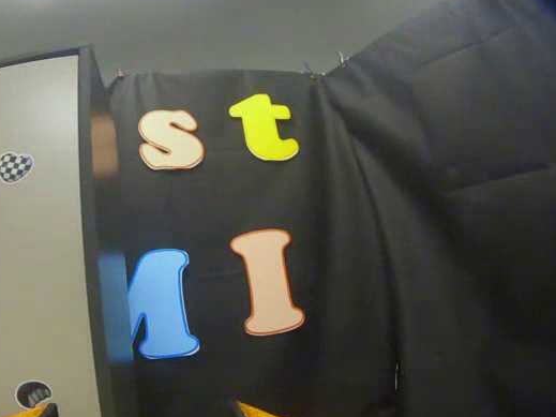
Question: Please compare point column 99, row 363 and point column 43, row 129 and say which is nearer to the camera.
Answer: point column 99, row 363

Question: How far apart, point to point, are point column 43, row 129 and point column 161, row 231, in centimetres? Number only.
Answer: 49.8

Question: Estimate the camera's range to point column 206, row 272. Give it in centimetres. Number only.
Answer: 80.7

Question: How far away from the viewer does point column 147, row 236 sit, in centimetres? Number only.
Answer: 78.8

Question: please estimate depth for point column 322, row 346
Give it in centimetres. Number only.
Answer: 82.4

